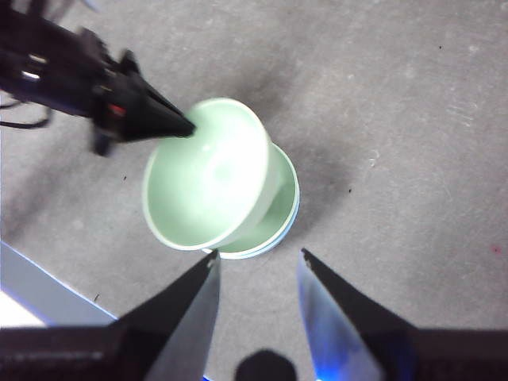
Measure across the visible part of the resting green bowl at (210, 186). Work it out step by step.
True size ≈ 13.0 cm
Edge pixels: (158, 238), (261, 124)
Size in pixels = √((261 - 158)² + (238 - 124)²) = 154 px
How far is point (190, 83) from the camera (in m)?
0.540
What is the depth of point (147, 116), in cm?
30.3
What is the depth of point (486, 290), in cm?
35.9
